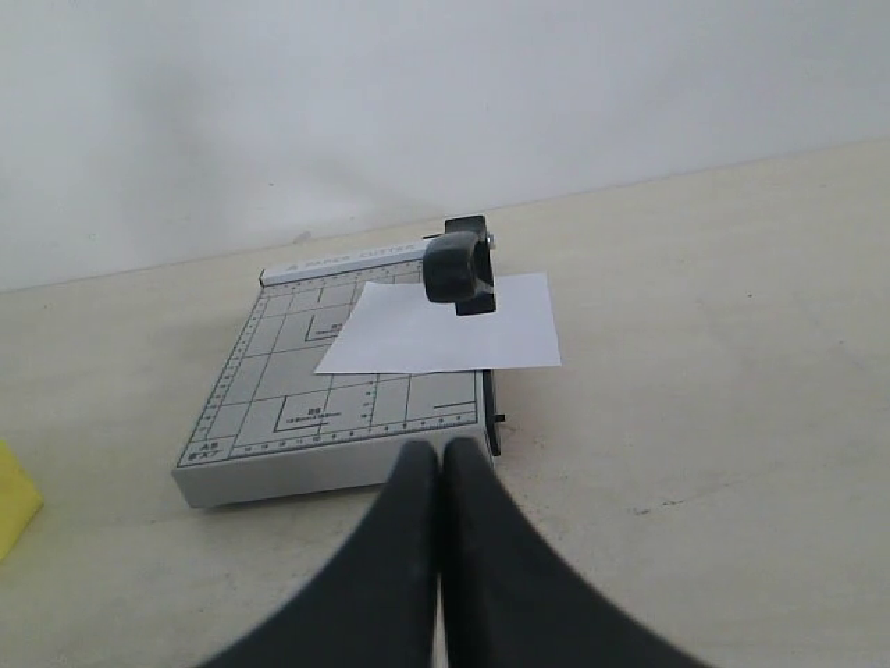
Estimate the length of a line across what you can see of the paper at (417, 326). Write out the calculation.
Actual size ≈ 14.5 cm
Endpoints: (341, 331), (552, 319)
Size in the image = √((552 − 341)² + (331 − 319)²) = 211 px
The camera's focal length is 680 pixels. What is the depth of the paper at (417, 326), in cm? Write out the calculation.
Depth = focal length × actual size / size in the image = 680 × 14.5 / 211 = 46.7 cm
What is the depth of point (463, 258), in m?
0.245
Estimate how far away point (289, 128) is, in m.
0.651
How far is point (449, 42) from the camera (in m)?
0.600
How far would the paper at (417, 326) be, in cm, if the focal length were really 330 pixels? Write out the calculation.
Depth = focal length × actual size / size in the image = 330 × 14.5 / 211 = 22.7 cm
